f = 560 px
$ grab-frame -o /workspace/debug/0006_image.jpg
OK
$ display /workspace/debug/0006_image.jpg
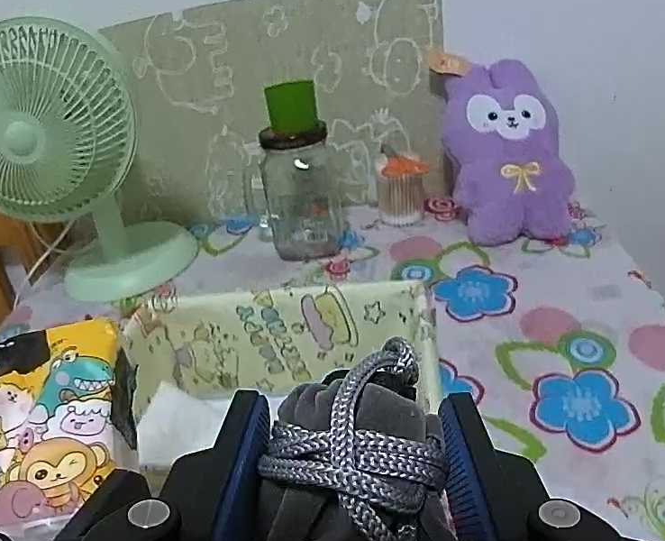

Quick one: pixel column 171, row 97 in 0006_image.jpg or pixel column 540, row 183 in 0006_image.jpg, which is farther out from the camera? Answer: pixel column 171, row 97 in 0006_image.jpg
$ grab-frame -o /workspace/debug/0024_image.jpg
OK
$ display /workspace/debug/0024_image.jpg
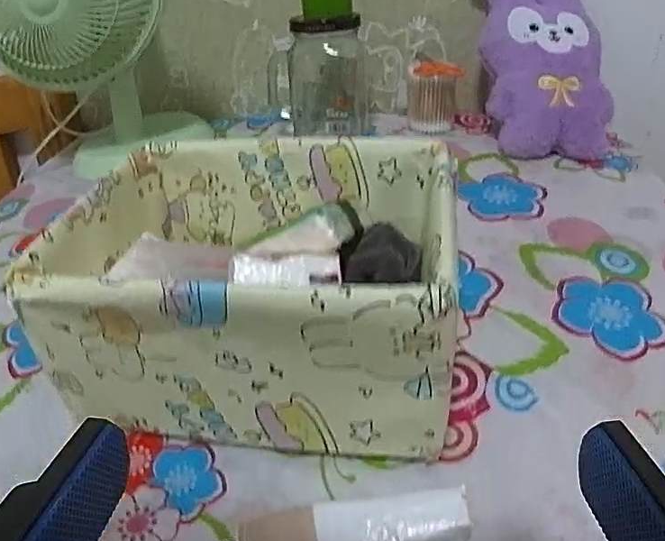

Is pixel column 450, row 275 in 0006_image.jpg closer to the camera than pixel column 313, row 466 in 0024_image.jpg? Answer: no
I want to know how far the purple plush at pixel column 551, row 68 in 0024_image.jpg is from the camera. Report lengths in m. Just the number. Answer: 0.498
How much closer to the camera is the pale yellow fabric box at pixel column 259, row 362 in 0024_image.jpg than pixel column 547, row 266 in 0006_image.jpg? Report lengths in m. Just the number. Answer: 0.307
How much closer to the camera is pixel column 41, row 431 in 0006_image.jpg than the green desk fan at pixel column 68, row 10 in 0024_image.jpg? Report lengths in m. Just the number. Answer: 0.286
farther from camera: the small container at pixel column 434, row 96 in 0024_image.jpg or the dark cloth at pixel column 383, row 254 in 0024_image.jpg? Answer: small container
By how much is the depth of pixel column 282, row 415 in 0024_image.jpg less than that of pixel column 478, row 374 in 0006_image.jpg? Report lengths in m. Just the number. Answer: 0.174
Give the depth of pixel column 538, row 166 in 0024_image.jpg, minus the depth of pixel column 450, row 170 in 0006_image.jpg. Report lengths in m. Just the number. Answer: -0.187
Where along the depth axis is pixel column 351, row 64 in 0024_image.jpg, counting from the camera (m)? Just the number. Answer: 0.516
